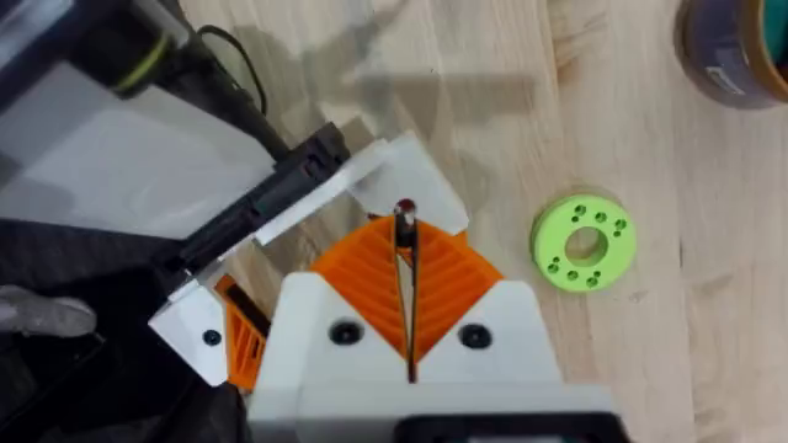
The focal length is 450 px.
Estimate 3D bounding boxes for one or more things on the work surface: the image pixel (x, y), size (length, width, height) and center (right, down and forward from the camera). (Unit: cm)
green plastic disc: [615, 249], [9.0, 8.5, 2.1], [16.7, 1.7, 40.3] cm

